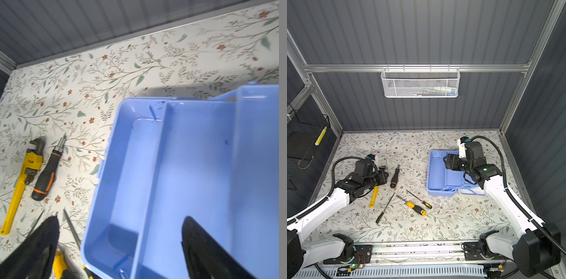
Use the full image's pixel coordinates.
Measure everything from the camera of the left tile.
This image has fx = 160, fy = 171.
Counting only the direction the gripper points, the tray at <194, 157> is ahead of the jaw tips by 0.115m.
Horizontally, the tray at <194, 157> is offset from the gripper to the right.
